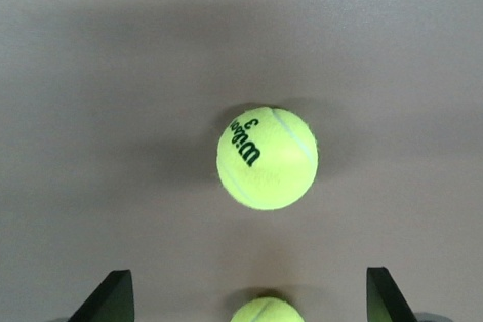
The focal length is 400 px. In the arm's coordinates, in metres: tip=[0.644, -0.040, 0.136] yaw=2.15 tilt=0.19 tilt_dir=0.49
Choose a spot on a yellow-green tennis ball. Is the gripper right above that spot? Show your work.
Yellow-green tennis ball: pixel (268, 147)
Where the gripper would land: (259, 189)
Offset right in the picture ~ 0.006 m
Offset up in the picture ~ 0.025 m
Picture right, in the arm's axes = (cos(yaw), sin(yaw)) = (cos(2.15), sin(2.15)) = (-0.547, 0.837)
Picture up, in the arm's axes = (-sin(yaw), cos(yaw)) = (-0.837, -0.547)
Move = offset right * picture right + offset up * picture up = 0.006 * (-0.547, 0.837) + 0.025 * (-0.837, -0.547) = (-0.024, -0.009) m
New position = tip + move = (0.644, -0.040) + (-0.024, -0.009) = (0.620, -0.049) m
Distance to move = sqrt((-0.024)**2 + (-0.009)**2) = 0.026 m
Lined up (within 0.02 m)? 0.026 >= 0.02, so no
